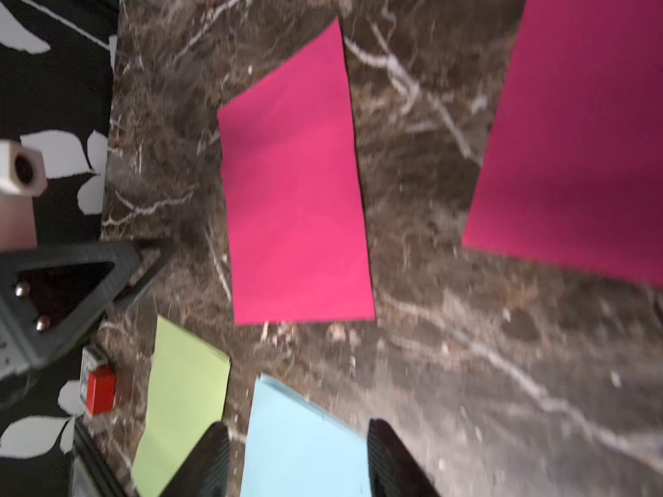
fingertip distance (the paper located at x=296, y=233)	170 mm
fingertip distance (the magenta sheet located at x=601, y=187)	169 mm
